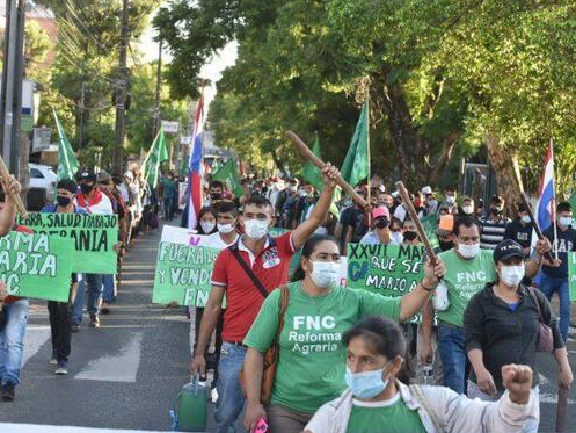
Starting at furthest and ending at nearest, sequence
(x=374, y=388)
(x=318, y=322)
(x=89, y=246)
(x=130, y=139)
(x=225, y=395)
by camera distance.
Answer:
1. (x=130, y=139)
2. (x=89, y=246)
3. (x=225, y=395)
4. (x=318, y=322)
5. (x=374, y=388)

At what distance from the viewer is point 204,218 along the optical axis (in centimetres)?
1404

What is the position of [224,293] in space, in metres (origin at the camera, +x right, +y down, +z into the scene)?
(-0.38, 0.45, 8.21)

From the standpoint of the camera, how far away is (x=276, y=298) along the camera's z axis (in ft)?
21.6

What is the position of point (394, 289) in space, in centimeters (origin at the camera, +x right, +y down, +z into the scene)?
(99, 68, 1300)

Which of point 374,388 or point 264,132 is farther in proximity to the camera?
point 264,132

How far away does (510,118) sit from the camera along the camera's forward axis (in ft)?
81.0

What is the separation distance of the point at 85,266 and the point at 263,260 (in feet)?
22.5

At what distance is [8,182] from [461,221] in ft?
11.6

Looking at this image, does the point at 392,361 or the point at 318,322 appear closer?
the point at 392,361

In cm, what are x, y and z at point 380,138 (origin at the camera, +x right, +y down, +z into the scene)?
(313, -262, 4709)

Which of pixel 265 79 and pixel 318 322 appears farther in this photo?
pixel 265 79

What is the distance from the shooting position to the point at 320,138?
45.8 m

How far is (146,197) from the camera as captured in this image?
3589 centimetres

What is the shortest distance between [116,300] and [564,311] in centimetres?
706

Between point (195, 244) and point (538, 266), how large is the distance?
4104mm

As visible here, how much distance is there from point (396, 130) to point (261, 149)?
16406 mm

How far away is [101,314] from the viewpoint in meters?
17.9

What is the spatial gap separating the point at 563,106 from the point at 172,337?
9776 mm

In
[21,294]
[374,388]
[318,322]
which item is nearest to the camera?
[374,388]

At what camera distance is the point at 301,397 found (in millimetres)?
6522

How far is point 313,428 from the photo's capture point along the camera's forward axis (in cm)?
526

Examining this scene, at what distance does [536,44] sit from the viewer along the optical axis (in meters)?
19.5
